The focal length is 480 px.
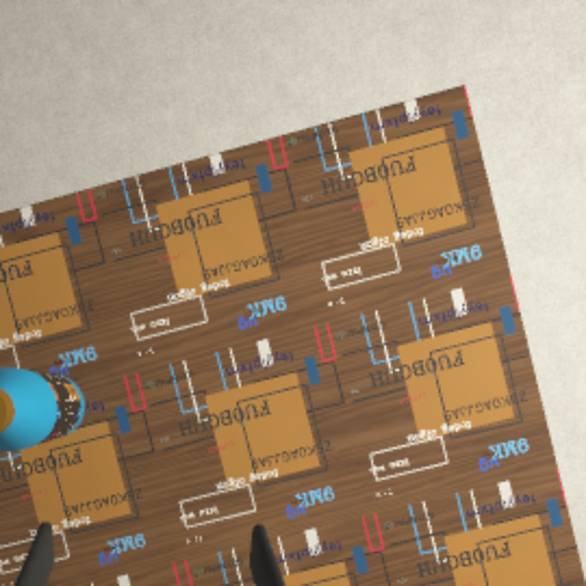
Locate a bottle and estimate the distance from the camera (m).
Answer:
(20,409), 0.263 m

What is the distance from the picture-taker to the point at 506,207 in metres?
1.21

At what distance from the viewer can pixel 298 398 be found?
426 millimetres

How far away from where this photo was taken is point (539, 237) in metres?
1.21

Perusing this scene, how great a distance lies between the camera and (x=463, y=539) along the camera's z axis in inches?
16.90

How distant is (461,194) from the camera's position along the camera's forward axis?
493 mm

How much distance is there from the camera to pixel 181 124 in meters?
1.10

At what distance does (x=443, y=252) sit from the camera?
1.572ft

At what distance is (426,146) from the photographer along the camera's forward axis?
1.625ft
